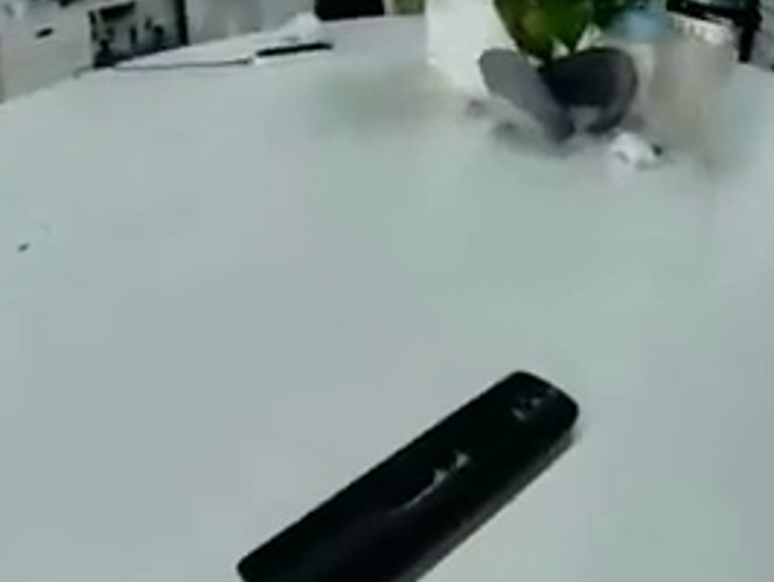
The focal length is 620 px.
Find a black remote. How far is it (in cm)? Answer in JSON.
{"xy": [333, 568], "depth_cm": 19.2}
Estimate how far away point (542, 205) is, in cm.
44.1
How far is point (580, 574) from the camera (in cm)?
21.2
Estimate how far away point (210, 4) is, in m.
2.418
